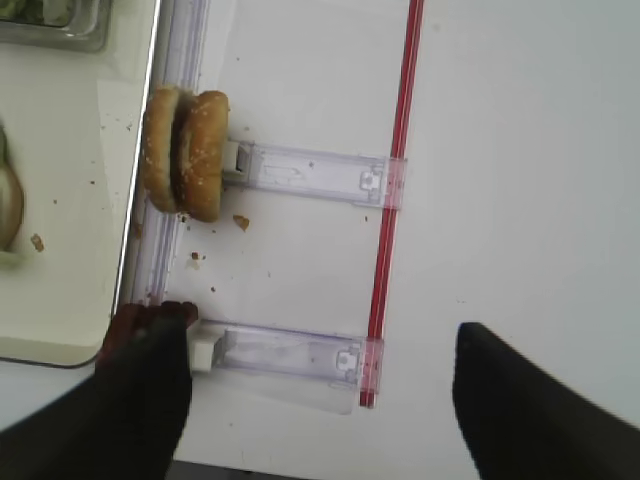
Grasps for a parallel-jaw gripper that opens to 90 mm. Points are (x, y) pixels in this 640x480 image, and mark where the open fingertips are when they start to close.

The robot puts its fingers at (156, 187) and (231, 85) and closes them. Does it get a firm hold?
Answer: No

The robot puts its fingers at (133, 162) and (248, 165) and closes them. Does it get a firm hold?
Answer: Yes

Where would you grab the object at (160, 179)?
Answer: [[140, 146], [245, 161]]

